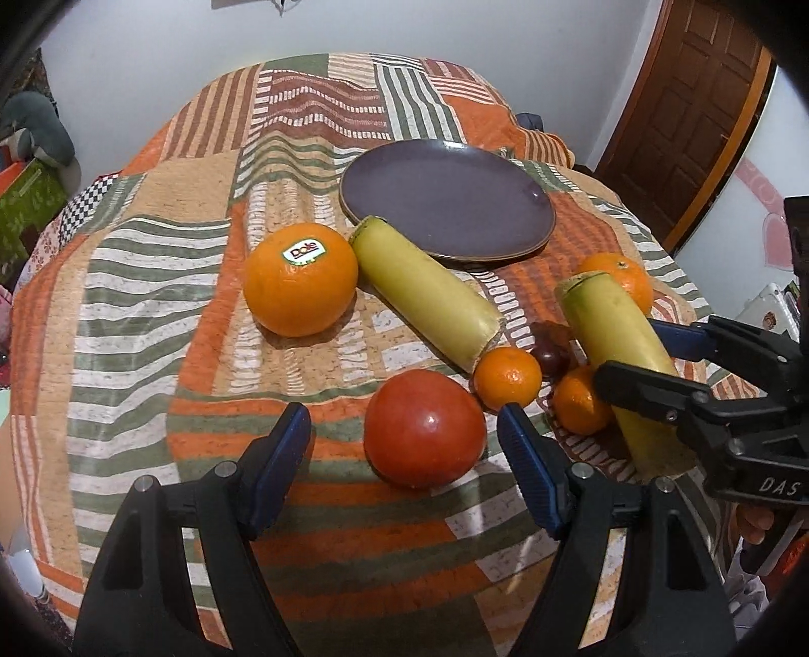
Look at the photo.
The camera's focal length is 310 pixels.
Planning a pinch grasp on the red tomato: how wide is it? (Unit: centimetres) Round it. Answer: 5 cm.
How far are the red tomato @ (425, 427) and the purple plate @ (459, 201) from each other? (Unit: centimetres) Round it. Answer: 21 cm.
